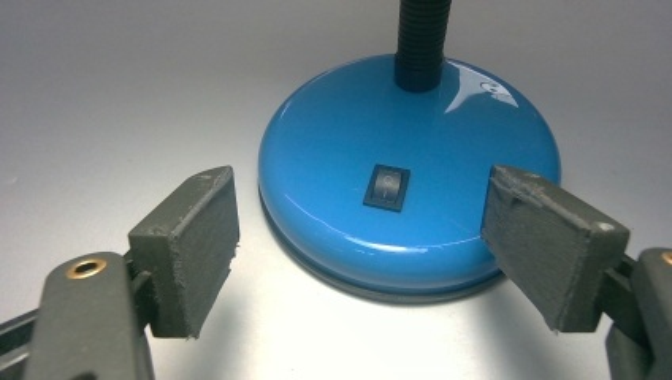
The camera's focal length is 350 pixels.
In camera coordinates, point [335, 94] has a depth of 7.1 inches.
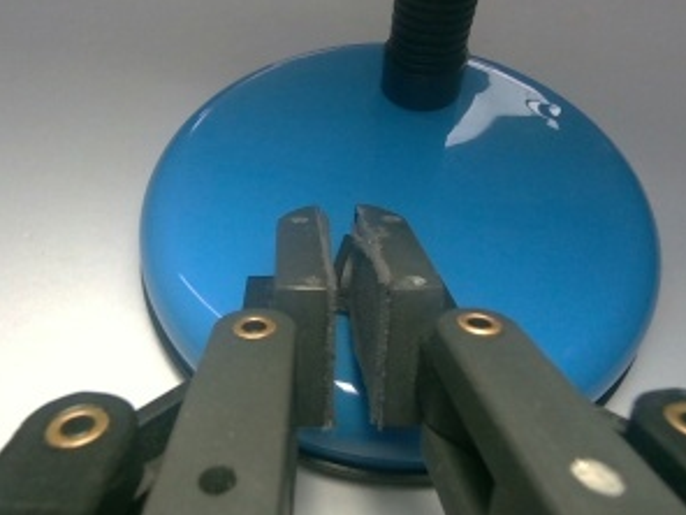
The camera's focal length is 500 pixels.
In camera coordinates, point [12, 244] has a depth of 5.8 inches.
